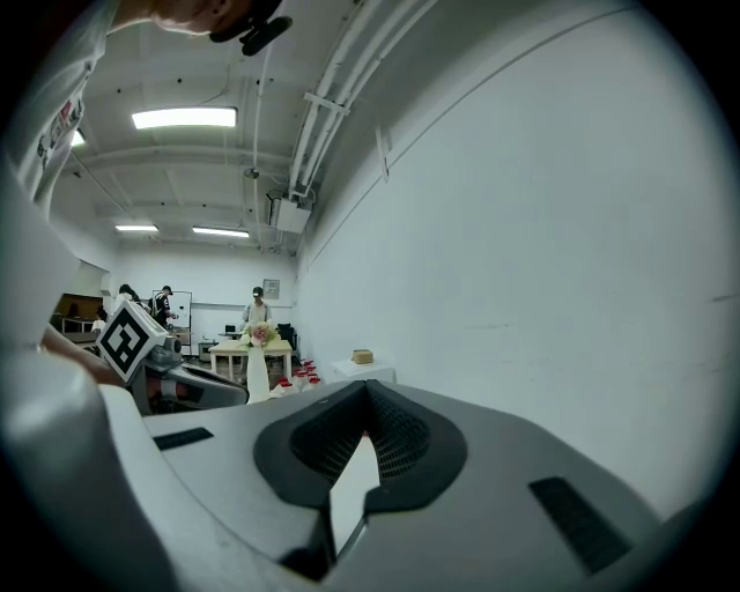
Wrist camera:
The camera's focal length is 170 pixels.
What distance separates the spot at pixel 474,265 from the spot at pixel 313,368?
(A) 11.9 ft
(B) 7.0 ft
(B)
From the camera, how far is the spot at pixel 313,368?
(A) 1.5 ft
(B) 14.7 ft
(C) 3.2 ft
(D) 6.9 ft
(D)
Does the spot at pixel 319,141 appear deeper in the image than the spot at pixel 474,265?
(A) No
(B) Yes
(B)
